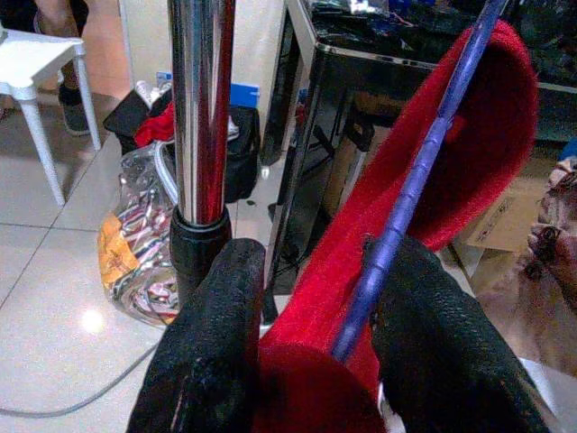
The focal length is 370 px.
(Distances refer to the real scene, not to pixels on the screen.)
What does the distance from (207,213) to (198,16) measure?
0.087 meters

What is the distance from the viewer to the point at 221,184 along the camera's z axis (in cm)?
17.1

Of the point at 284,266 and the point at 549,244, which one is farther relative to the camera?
the point at 284,266

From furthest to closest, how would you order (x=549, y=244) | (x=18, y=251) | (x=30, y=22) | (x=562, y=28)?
(x=30, y=22) → (x=18, y=251) → (x=562, y=28) → (x=549, y=244)

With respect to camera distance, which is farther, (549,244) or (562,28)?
(562,28)

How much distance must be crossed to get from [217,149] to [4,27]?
1.386 meters

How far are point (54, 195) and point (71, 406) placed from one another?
605mm

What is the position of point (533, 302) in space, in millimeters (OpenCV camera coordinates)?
(178, 65, 266)

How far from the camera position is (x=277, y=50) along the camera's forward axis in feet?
3.933

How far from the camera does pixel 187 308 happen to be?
0.221ft

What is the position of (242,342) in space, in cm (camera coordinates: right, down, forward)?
(-0.8, 2.2, 6.2)

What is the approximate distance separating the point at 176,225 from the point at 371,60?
0.532 m

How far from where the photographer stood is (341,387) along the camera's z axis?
0.216 feet

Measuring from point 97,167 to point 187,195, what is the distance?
4.054 ft

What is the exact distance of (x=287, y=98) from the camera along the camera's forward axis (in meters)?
1.278

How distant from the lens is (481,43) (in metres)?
0.081

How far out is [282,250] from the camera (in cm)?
91.1

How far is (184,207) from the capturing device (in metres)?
0.176

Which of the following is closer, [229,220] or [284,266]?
[229,220]

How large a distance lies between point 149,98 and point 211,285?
126.5 cm

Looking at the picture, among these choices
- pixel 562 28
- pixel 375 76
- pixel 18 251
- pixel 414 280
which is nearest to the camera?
pixel 414 280

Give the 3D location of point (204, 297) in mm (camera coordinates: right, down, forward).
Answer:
(-16, 16, 69)

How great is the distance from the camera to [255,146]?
1.201 meters
